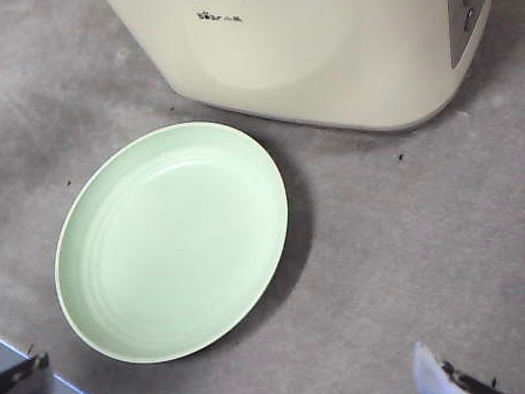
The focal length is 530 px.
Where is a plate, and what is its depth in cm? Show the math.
Location: (173, 237)
Opposite edges: (93, 347), (251, 137)
Apparent size = sqrt((251 - 93)^2 + (347 - 137)^2) = 263 px
Actual size: about 19.9 cm
Depth = focal length * actual size / apparent size = 530 * 19.9 / 263 = 40.1 cm
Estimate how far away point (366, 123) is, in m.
0.373
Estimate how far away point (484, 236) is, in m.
0.337
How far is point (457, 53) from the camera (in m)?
0.335
